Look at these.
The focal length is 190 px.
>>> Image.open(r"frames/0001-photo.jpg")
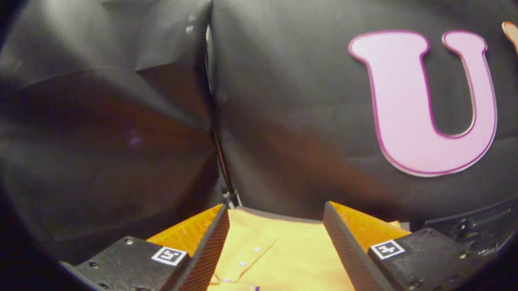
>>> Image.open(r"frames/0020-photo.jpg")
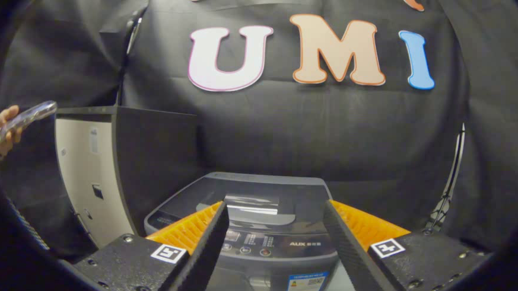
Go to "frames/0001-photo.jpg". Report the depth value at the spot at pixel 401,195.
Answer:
About 23.9 cm
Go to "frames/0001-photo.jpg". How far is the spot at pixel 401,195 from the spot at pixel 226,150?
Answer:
About 32.9 cm
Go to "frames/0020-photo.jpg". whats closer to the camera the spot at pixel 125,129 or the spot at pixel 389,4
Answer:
The spot at pixel 125,129
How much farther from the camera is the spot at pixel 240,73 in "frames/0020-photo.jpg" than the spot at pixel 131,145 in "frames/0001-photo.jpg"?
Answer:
24.5 cm
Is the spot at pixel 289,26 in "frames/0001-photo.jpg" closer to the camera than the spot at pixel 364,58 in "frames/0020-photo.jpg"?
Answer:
Yes
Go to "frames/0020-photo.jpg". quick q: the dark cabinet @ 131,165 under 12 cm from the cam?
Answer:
No
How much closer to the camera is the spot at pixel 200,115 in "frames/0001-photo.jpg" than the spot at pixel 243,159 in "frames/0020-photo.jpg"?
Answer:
19.2 cm
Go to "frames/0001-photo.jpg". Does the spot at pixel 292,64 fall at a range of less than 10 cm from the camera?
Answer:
No
